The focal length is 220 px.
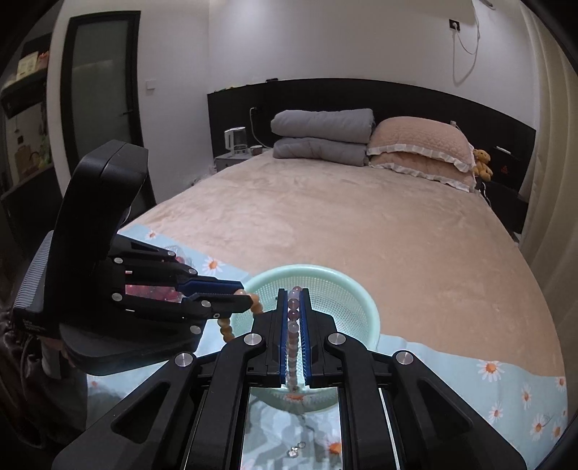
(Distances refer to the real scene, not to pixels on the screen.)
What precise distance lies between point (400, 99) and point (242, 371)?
5.628ft

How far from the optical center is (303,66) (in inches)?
54.90

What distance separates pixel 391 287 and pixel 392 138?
3.414 feet

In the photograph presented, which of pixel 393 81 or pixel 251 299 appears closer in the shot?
pixel 251 299

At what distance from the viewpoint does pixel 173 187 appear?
1888 mm

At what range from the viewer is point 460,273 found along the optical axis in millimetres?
415

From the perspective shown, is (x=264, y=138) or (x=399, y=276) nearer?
(x=399, y=276)

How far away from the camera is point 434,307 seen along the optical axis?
0.350m

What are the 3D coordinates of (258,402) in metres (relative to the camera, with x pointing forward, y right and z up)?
(0.242, -0.040, -0.220)

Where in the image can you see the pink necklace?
(293, 315)

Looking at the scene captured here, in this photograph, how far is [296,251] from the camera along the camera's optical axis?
0.518 meters

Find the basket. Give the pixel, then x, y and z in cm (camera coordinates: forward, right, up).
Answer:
[361, 300], at (30.4, 10.7, -8.8)

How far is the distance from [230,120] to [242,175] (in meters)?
1.238

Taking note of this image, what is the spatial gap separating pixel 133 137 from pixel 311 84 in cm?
150.4

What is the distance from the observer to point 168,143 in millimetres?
1692

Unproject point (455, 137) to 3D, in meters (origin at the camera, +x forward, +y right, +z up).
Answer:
(0.907, 0.961, 0.592)

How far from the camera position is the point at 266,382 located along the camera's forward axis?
0.212 feet

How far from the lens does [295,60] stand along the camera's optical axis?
139.2 centimetres

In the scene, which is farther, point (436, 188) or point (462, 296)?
point (436, 188)
